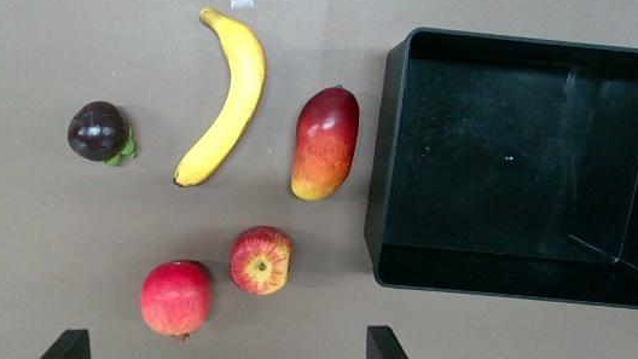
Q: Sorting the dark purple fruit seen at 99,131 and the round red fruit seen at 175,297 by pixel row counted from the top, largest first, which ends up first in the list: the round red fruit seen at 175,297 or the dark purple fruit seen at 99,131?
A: the round red fruit
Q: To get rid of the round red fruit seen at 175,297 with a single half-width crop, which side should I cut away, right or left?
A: left
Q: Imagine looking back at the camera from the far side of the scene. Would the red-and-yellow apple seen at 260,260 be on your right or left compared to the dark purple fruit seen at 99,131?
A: left
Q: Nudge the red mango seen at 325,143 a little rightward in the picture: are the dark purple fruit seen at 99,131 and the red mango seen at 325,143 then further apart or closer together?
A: further apart
